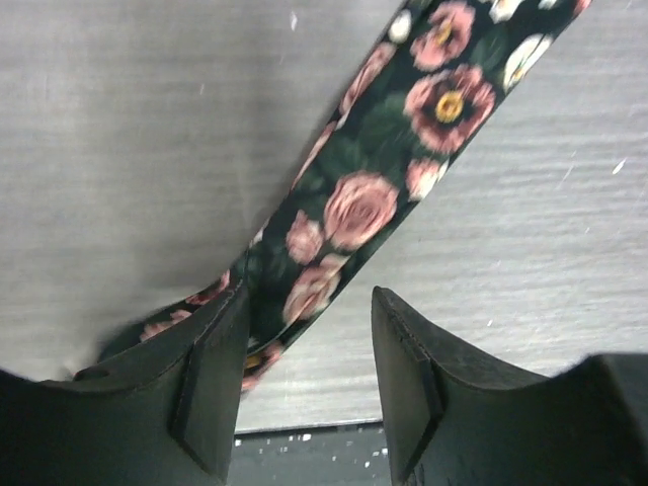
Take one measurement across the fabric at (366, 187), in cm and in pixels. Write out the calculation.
Real size ≈ 4.1 cm
Opposite edges: (315, 143), (404, 219)
Apparent size = √((404 − 315)² + (219 − 143)²) = 117 px
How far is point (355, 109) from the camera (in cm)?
13.6
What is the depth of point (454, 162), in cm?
15.1
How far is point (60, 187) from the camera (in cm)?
14.0
